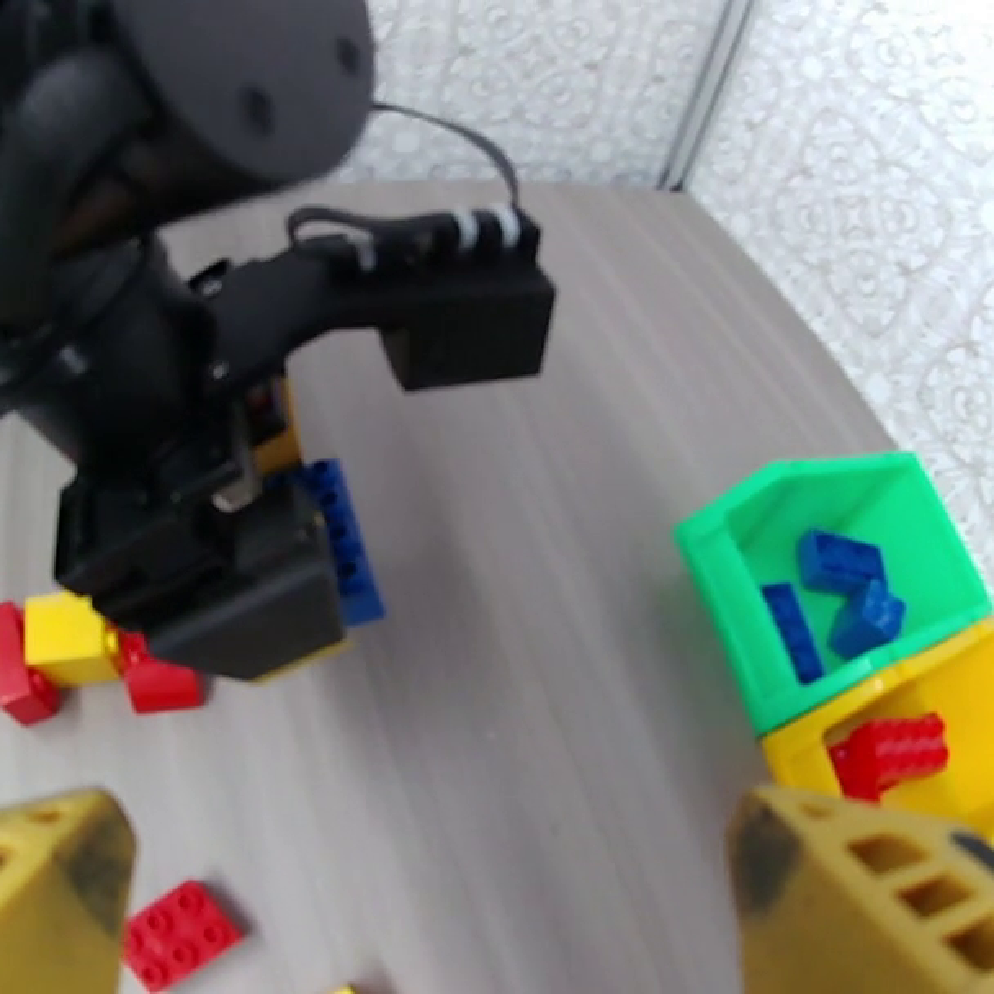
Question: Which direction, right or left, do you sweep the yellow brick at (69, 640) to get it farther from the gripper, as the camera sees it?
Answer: Left

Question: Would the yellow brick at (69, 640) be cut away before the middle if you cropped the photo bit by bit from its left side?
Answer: Yes

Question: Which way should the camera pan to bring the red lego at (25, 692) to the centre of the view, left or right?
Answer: Left

